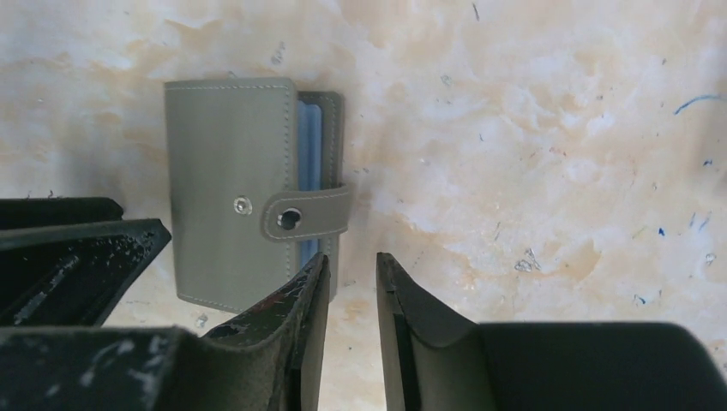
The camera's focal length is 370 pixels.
Say how far the card holder at (258,193) is from the grey strap at (321,207). In meters, please.
roughly 0.027 m
how wide the grey strap at (321,207) is in meters?
roughly 0.020 m
Looking at this photo, what's the depth of the grey strap at (321,207) in meters?
roughly 0.155 m
